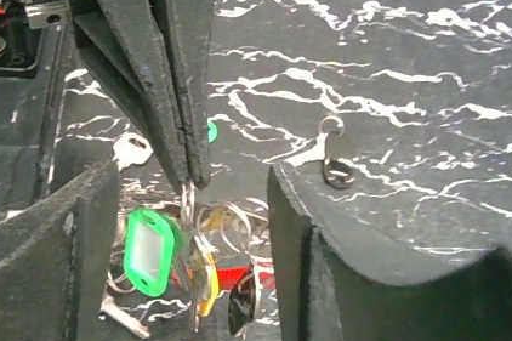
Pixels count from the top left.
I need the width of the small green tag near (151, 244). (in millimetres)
about 19 millimetres
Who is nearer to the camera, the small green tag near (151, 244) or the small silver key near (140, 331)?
the small green tag
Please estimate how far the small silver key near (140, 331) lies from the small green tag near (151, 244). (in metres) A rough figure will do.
about 0.10 metres
